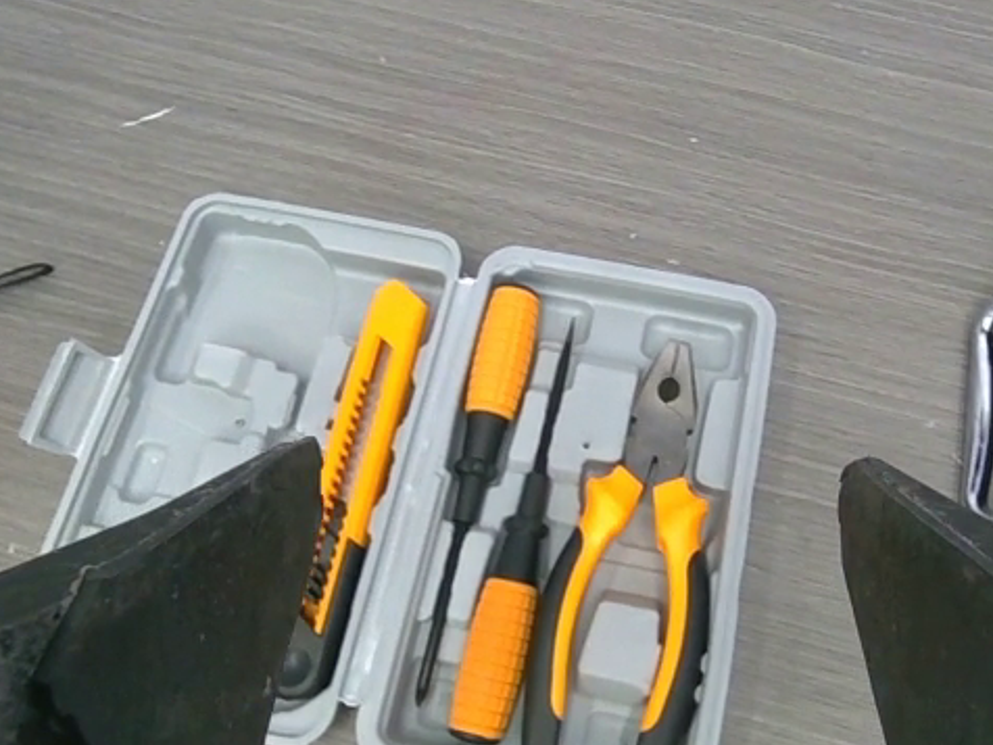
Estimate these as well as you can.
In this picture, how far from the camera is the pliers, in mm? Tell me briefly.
Somewhere near 344 mm.
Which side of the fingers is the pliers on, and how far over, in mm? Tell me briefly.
30 mm to the right, more or less.
